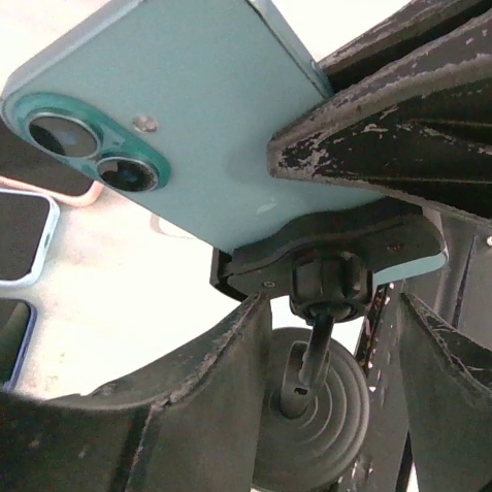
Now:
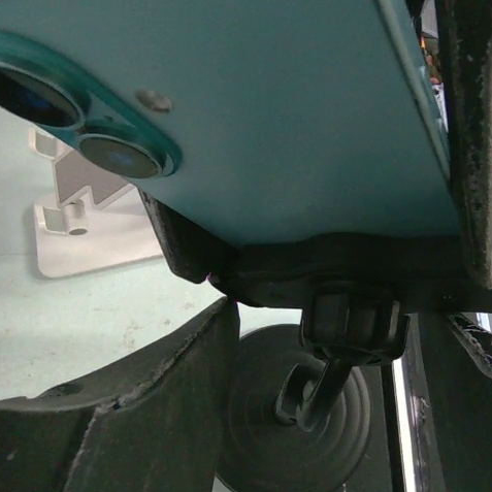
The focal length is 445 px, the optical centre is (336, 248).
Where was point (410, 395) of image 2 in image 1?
hidden
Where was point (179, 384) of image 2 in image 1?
on the gripper
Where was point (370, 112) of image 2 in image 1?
moved
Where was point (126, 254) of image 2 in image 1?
hidden
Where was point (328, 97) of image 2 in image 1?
moved
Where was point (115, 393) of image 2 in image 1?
on the gripper
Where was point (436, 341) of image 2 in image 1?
on the gripper
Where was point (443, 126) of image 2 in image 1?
moved
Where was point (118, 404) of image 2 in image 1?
on the gripper
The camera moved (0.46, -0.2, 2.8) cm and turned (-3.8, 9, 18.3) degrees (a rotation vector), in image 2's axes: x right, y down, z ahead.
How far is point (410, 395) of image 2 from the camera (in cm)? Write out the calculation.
Same point in image 1: hidden, so can't triangulate
Depth ≈ 30.8 cm
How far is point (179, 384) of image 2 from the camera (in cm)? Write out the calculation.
Same point in image 1: it moves with the camera, so can't triangulate
Depth ≈ 8.6 cm
